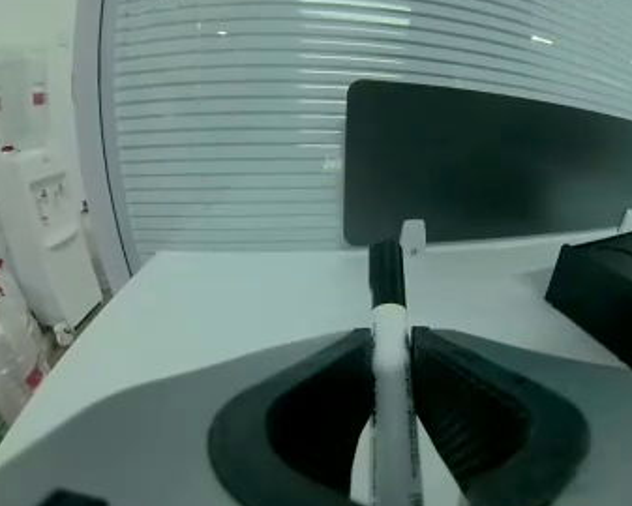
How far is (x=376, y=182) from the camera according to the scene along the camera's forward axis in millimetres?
372

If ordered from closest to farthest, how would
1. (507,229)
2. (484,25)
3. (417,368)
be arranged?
(417,368) < (484,25) < (507,229)

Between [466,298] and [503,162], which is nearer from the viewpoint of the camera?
[466,298]

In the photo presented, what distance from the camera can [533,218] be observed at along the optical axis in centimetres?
39.4

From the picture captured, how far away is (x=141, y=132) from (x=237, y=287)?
10.44 inches

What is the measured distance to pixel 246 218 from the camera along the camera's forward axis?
433 millimetres

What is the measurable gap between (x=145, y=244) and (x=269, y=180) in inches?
9.49

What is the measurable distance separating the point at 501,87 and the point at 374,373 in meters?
0.452

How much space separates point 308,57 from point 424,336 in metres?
0.371

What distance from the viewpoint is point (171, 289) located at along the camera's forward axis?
371 mm

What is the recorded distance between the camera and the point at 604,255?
0.236 m

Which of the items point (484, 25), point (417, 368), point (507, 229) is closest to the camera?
point (417, 368)

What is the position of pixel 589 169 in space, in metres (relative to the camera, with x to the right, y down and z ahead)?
(0.491, -0.131, 0.346)

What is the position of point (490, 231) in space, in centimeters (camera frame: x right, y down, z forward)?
(28.3, -2.7, 40.6)

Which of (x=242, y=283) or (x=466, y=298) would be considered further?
(x=242, y=283)

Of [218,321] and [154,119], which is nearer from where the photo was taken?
[218,321]

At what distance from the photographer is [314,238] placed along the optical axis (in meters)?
0.444

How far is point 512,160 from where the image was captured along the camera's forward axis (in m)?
0.347

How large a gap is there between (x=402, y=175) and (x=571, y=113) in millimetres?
319

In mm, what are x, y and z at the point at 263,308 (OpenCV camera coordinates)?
(-60, 64, 336)

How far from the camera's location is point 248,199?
420mm

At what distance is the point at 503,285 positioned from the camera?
1.073 feet

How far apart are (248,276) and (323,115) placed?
242 mm
